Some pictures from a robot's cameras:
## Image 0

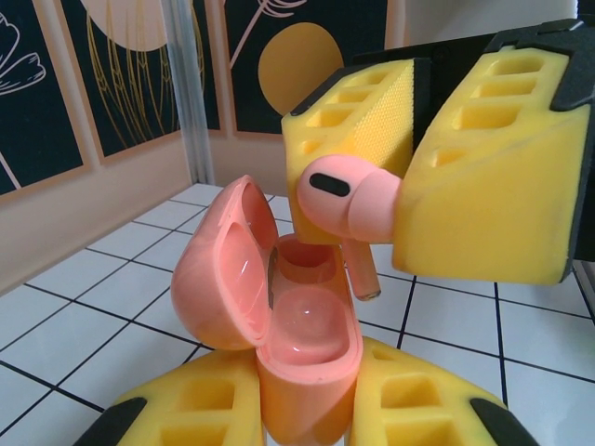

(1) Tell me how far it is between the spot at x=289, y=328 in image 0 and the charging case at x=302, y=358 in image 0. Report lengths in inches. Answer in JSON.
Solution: {"estimate_in": 0.3}
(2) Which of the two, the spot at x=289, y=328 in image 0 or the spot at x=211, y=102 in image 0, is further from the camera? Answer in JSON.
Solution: {"estimate": "spot at x=211, y=102 in image 0"}
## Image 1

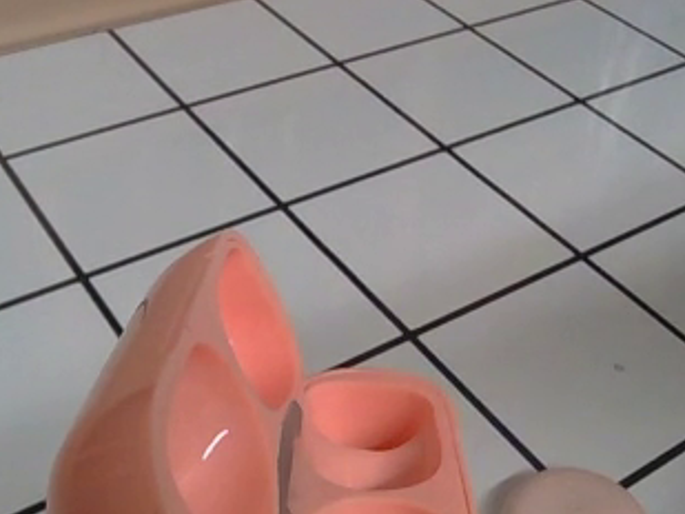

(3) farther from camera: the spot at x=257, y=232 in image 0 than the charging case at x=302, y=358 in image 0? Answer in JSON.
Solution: {"estimate": true}
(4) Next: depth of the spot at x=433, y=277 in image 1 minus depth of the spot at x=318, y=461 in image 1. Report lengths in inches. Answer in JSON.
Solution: {"estimate_in": 11.6}
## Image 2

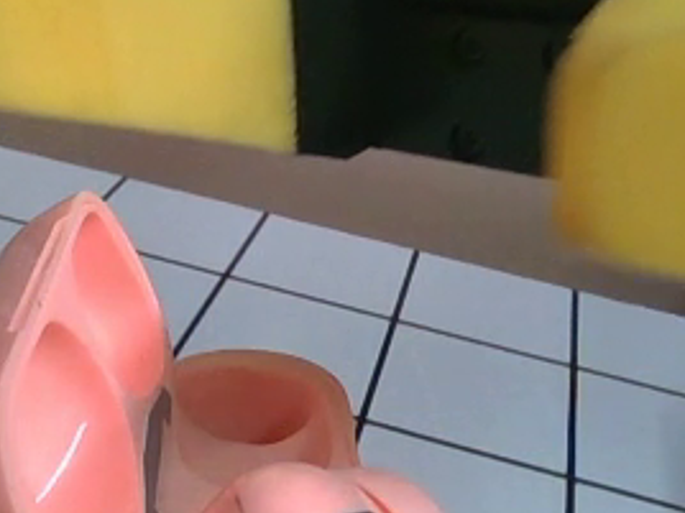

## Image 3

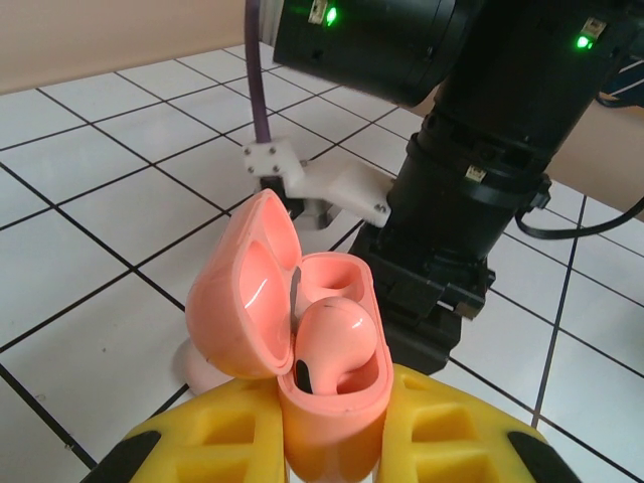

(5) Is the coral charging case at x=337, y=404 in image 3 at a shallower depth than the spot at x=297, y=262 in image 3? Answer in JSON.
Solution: {"estimate": true}
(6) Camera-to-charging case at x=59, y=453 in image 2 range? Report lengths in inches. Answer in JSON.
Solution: {"estimate_in": 2.8}
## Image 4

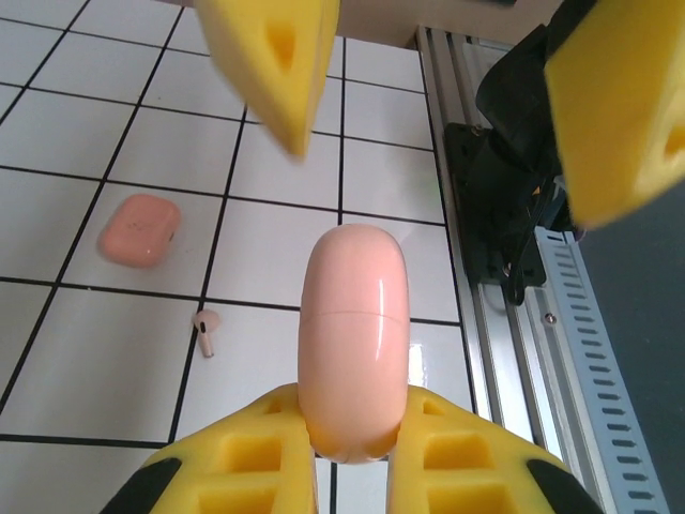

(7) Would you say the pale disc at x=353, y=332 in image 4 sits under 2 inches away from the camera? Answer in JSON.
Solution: {"estimate": false}
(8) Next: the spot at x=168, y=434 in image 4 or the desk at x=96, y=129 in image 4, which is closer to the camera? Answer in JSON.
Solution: {"estimate": "spot at x=168, y=434 in image 4"}
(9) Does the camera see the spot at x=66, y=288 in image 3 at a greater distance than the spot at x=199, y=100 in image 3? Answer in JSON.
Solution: {"estimate": false}
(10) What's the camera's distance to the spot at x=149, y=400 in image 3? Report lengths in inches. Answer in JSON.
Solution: {"estimate_in": 9.3}
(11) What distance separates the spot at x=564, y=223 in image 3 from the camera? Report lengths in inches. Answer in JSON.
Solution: {"estimate_in": 19.0}
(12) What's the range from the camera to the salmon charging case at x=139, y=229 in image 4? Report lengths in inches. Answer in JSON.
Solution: {"estimate_in": 12.1}
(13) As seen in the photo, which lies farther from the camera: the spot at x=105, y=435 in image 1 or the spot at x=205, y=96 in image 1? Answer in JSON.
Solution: {"estimate": "spot at x=205, y=96 in image 1"}
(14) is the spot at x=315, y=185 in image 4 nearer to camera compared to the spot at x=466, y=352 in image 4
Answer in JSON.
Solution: {"estimate": false}
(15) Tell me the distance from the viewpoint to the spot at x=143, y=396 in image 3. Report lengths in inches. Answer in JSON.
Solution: {"estimate_in": 9.3}
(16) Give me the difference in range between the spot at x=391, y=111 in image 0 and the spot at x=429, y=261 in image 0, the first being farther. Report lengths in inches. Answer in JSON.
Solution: {"estimate_in": 1.3}
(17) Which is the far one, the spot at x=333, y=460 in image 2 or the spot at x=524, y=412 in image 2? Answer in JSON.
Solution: {"estimate": "spot at x=524, y=412 in image 2"}
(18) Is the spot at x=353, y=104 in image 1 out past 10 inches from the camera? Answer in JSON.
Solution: {"estimate": true}
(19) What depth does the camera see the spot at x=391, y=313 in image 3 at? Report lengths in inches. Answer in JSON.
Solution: {"estimate_in": 7.3}
